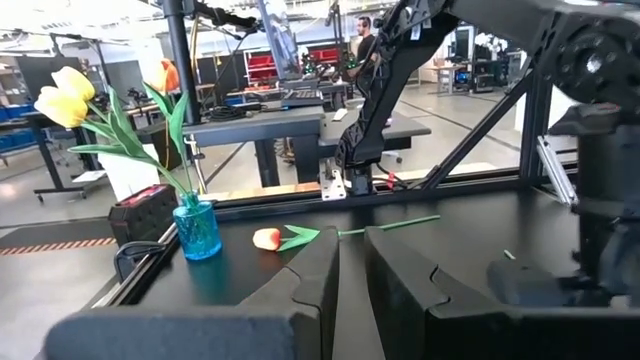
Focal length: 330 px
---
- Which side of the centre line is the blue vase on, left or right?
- Left
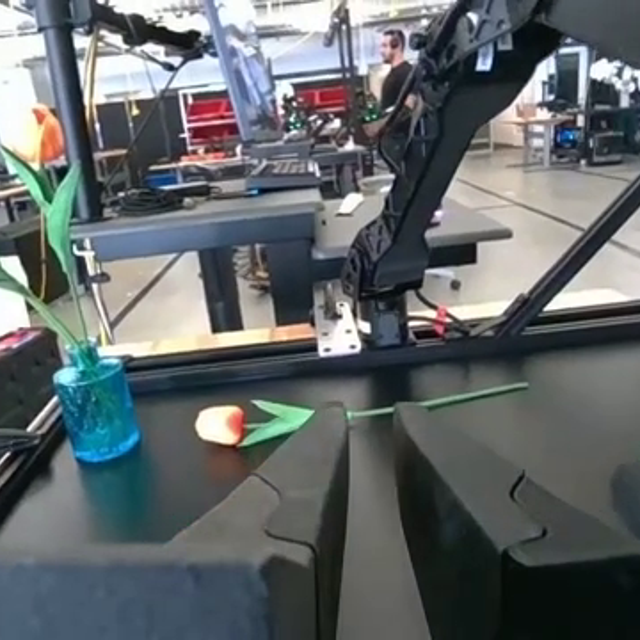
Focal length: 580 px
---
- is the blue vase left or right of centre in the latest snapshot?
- Left
